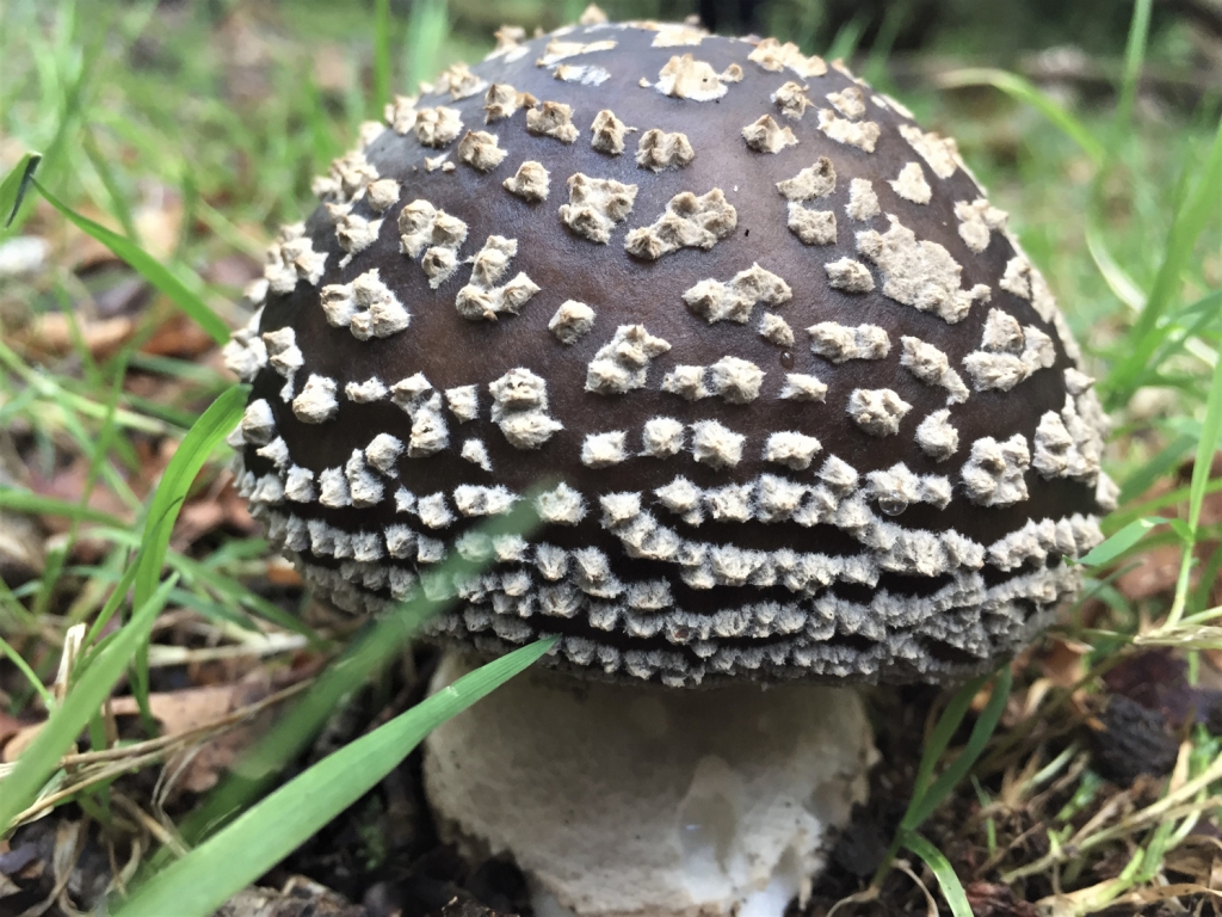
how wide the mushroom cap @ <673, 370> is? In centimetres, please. I'd estimate 8.0 cm.
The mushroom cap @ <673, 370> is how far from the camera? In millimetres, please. About 122 mm from the camera.
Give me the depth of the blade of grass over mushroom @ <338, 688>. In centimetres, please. The depth is 11.4 cm.
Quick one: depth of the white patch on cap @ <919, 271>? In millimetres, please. 130 mm, roughly.
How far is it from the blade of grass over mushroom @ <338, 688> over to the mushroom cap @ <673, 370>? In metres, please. Estimated: 0.039 m.
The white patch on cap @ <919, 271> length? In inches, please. It measures roughly 0.5 in.
